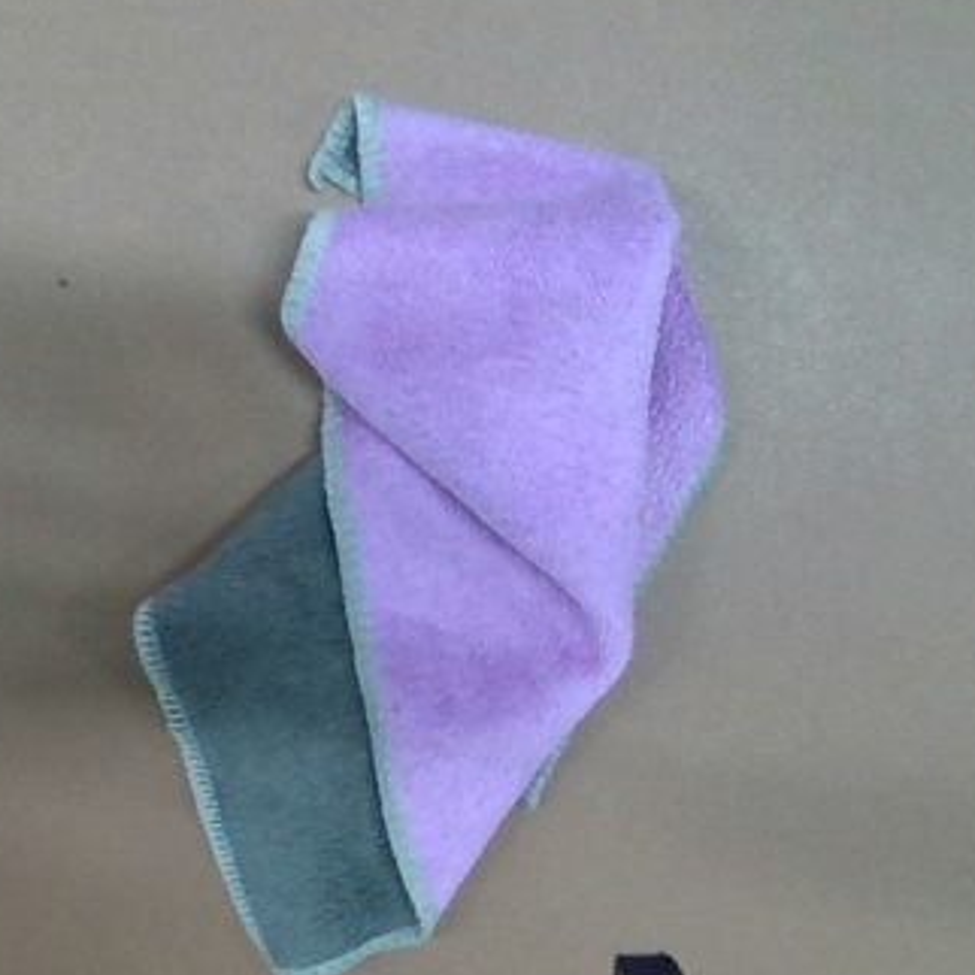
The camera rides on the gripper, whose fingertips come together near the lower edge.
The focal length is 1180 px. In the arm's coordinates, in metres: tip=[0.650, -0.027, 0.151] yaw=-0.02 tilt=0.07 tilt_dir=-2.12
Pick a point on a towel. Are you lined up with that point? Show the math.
Towel: at (380, 667)
Going straight down, the gripper lands at: (323, 667)
Gap right in the image ~ 0.015 m
Gap up in the image ~ 0.001 m
Image right, in the arm's axes = (cos(yaw), sin(yaw)) = (cos(-0.02), sin(-0.02)) = (1.000, -0.020)
Image up, in the arm's axes = (-sin(yaw), cos(yaw)) = (0.020, 1.000)
Move = gap right * image right + gap up * image up = 0.015 * (1.000, -0.020) + 0.001 * (0.020, 1.000) = (0.015, 0.001) m
Target = tip + move = (0.650, -0.027) + (0.015, 0.001) = (0.665, -0.026) m
Length of the move = sqrt(0.015**2 + 0.001**2) = 0.015 m
Lined up (within 0.02 m)? 0.015 < 0.02, so yes
